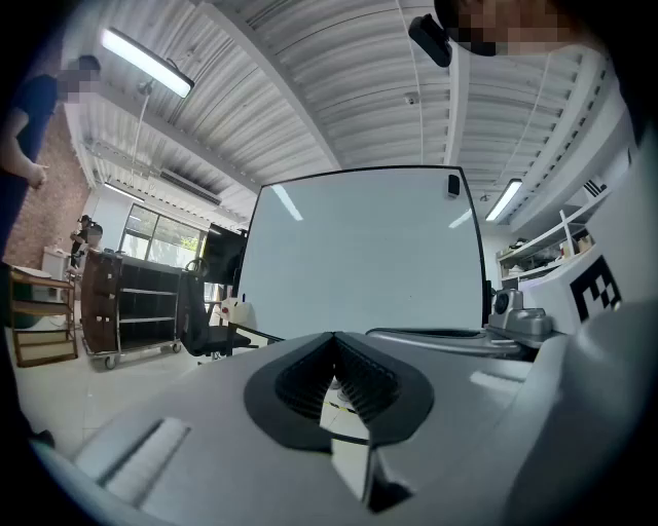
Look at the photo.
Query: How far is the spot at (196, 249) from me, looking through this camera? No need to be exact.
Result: 461 cm.
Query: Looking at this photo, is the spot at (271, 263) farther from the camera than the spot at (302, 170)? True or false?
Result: False.
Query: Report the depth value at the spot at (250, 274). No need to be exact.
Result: 80 cm.
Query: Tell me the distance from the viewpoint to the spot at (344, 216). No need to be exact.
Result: 71 cm.
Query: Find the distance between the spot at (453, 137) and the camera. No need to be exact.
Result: 118 cm.
